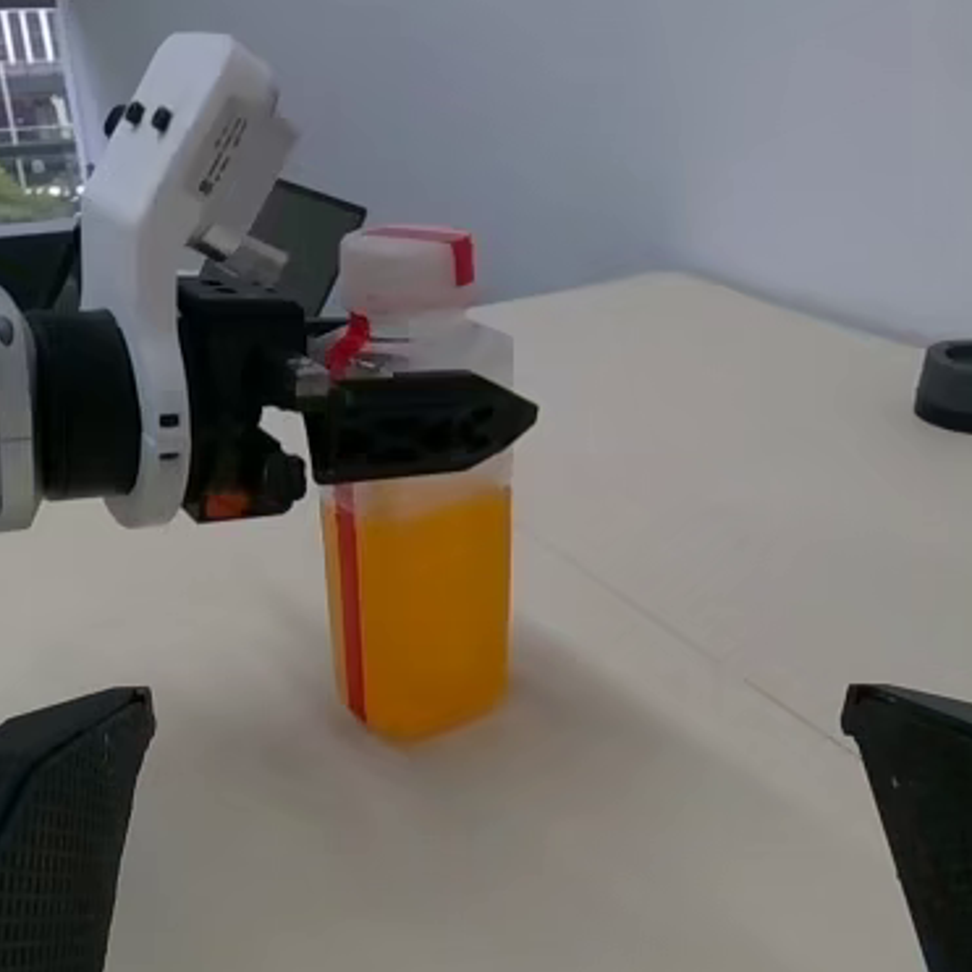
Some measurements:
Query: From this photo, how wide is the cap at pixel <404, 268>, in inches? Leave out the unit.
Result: 1.0
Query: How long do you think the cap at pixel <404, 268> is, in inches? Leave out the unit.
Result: 1.5
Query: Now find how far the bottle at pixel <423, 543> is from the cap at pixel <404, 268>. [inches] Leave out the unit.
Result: 3.4
